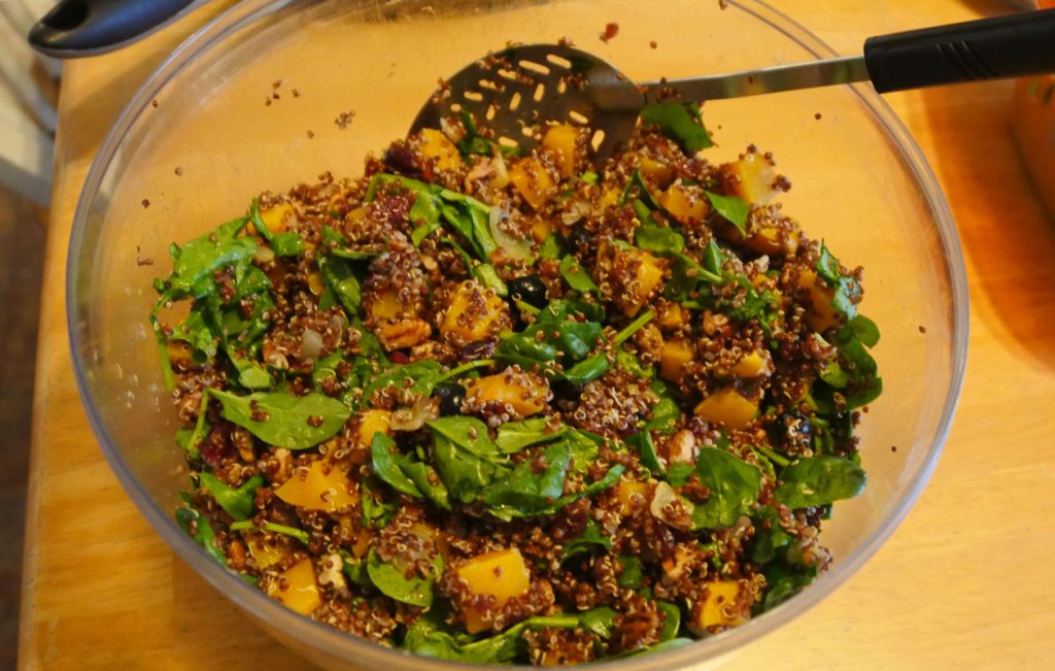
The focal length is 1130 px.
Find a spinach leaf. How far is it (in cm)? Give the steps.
Position in the image: (284, 416)
Edge pixels: (209, 393), (343, 424)
Apparent size = √((343 − 209)² + (424 − 393)²) = 138 px
True size ≈ 4.2 cm
Depth = focal length × true size / apparent size = 1130 × 4.2 / 138 = 34.4 cm
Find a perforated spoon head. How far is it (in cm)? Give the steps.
Position in the image: (539, 97)
Edge pixels: (432, 95), (643, 99)
Apparent size = √((643 − 432)² + (99 − 95)²) = 211 px
True size ≈ 7.6 cm
Depth = focal length × true size / apparent size = 1130 × 7.6 / 211 = 40.7 cm
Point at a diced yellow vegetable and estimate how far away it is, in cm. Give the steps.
Position in the image: (492, 582)
Edge pixels: (466, 630), (517, 549)
Apparent size = √((517 − 466)² + (630 − 549)²) = 96 px
True size ≈ 2.7 cm
Depth = focal length × true size / apparent size = 1130 × 2.7 / 96 = 31.8 cm
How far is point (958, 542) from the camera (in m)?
0.38
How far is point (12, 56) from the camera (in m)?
0.51
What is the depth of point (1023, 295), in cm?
43.8
